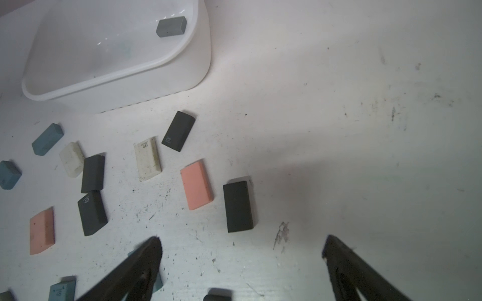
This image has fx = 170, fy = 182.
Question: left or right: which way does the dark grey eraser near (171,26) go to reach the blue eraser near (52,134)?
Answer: Left.

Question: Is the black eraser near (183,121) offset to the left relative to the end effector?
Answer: Yes.

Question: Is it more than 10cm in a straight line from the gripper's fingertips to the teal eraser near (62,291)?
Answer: Yes.

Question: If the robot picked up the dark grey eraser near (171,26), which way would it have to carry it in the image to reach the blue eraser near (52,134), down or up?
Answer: Down.

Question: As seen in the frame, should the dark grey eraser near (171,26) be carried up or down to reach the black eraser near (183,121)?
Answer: Down.

